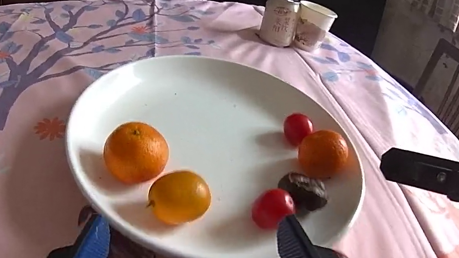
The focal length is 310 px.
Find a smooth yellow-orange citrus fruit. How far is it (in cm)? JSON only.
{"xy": [180, 196], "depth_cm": 19.2}
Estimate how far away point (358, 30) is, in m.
1.336
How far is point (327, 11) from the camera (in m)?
0.504
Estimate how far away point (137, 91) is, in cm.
30.4
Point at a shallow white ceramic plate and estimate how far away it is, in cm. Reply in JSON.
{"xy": [197, 84], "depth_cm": 34.2}
